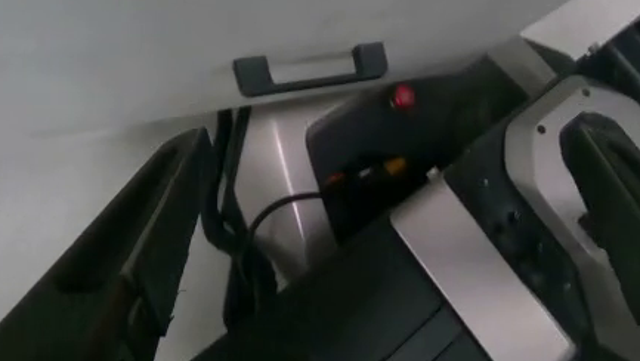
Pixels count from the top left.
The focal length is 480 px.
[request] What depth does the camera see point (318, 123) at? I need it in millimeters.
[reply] 551 mm
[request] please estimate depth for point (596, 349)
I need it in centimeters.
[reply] 33.4 cm
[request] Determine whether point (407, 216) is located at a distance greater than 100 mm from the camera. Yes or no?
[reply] yes
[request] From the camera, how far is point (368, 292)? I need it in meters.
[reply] 0.291 m
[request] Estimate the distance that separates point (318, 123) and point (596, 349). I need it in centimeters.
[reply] 34.9 cm
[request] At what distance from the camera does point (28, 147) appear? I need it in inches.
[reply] 26.0 in
